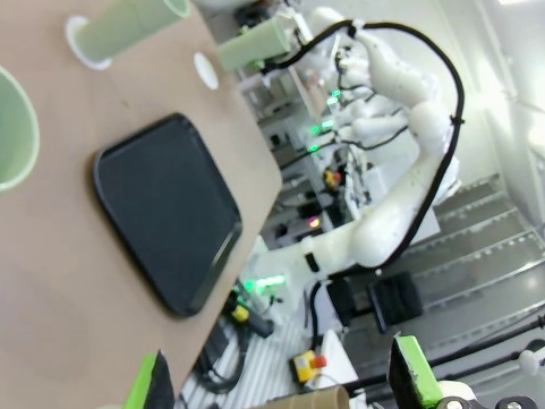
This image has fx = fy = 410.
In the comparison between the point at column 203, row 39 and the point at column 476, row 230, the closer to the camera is the point at column 203, row 39.
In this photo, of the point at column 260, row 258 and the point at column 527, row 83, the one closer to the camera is the point at column 260, row 258.
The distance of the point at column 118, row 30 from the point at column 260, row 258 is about 768 millimeters.
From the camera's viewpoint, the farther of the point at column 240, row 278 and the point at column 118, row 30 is the point at column 240, row 278.
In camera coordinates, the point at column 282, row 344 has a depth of 1163 millimeters.
